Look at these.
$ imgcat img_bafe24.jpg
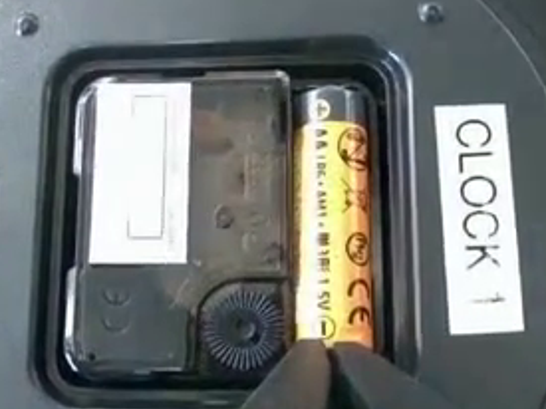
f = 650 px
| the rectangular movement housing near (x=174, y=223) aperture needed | 4 centimetres |
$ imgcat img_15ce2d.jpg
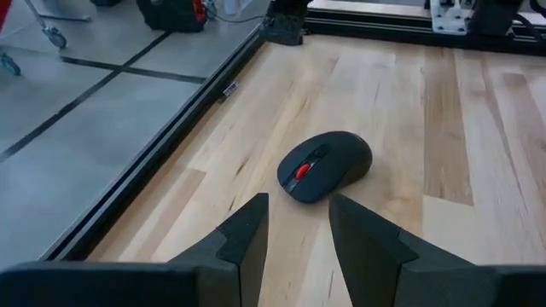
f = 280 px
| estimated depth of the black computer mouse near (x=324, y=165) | 26 centimetres |
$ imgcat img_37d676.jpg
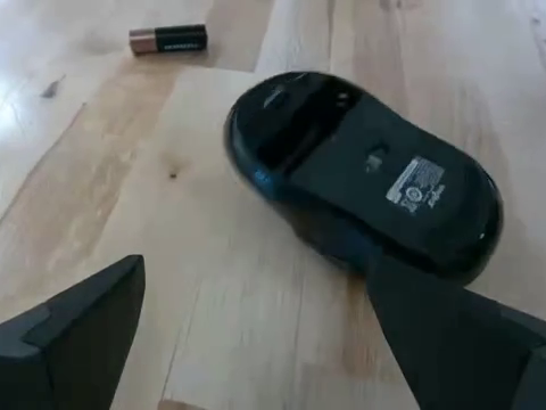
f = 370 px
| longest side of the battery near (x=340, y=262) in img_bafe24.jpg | 4 centimetres |
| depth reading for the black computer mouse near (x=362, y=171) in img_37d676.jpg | 13 centimetres |
